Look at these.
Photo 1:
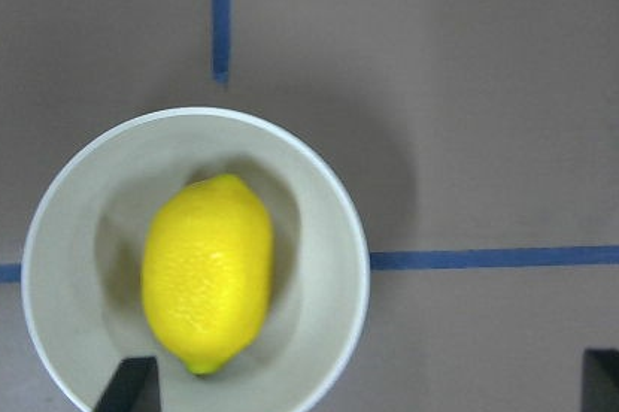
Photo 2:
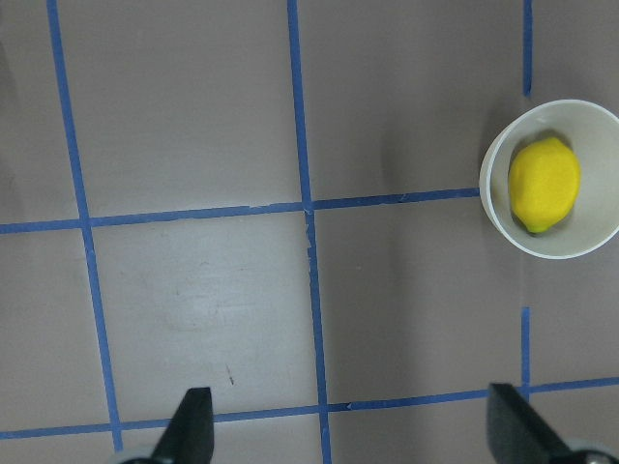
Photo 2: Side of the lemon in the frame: right.
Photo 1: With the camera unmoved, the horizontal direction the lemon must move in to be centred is right.
